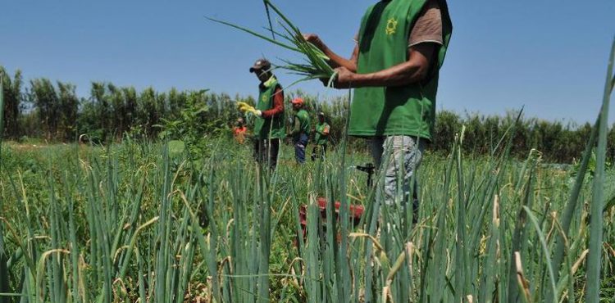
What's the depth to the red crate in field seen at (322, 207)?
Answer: Around 386 cm.
